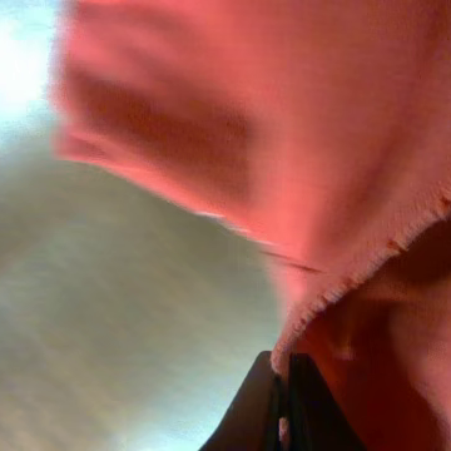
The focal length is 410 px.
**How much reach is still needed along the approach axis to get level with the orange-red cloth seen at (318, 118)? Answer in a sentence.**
Along where the gripper points, the separation between its tips and the orange-red cloth seen at (318, 118) is 1.9 inches.

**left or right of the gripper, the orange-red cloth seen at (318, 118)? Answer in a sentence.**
With the gripper as reference, the orange-red cloth seen at (318, 118) sits to the right.

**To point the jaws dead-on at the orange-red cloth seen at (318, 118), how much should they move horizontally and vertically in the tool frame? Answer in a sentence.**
Move the gripper 0.4 inches to the right and 2.0 inches up.

